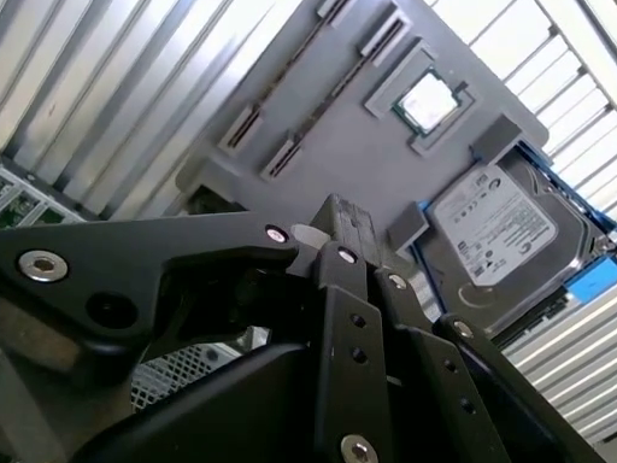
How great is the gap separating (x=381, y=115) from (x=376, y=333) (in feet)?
0.880

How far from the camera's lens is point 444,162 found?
0.365m

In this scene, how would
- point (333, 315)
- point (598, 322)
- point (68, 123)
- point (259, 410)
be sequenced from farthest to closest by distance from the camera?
1. point (598, 322)
2. point (68, 123)
3. point (333, 315)
4. point (259, 410)

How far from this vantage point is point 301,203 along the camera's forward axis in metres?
0.380

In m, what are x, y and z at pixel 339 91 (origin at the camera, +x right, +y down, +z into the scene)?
(0.022, -0.098, 0.333)

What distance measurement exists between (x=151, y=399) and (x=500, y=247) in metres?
0.244

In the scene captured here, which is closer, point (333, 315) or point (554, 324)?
point (333, 315)

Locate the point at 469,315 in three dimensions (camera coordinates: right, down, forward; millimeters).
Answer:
(97, 51, 285)

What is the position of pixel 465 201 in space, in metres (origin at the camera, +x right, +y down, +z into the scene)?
(0.114, -0.021, 0.343)

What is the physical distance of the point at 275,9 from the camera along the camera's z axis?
0.316 m

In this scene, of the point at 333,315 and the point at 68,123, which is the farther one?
the point at 68,123

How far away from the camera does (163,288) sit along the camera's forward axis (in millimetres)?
84

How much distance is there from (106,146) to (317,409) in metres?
0.343

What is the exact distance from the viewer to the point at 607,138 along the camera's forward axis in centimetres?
36.8

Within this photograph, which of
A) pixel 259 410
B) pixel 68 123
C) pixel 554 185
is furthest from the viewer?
pixel 68 123

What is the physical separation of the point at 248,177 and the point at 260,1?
4.85 inches

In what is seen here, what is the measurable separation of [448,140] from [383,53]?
0.086m

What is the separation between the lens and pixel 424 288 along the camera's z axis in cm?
43.4

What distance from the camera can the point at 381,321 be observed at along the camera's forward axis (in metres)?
0.098

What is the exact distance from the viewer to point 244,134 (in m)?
0.331

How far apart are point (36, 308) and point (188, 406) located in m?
0.024

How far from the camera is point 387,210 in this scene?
1.262 feet

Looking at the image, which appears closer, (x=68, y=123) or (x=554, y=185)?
(x=554, y=185)
